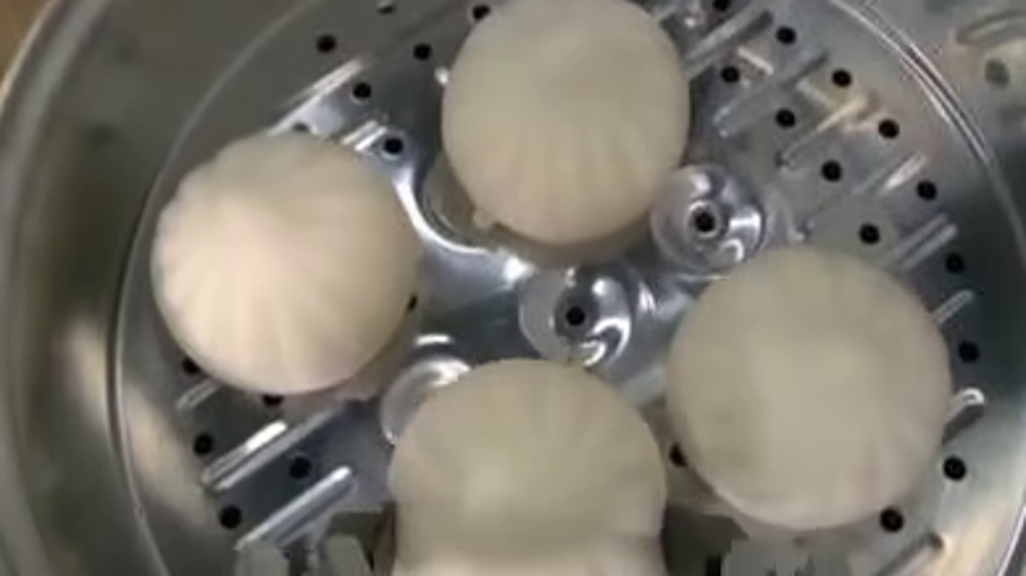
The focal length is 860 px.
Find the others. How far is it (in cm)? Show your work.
Location: (285, 259)
Edges: (225, 148), (343, 383)
Apparent size = √((343 − 225)² + (383 − 148)²) = 263 px
True size ≈ 7.4 cm
Depth = focal length × true size / apparent size = 860 × 7.4 / 263 = 24.2 cm
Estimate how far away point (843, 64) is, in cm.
27.9
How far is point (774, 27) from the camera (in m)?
0.285
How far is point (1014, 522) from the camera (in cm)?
23.9
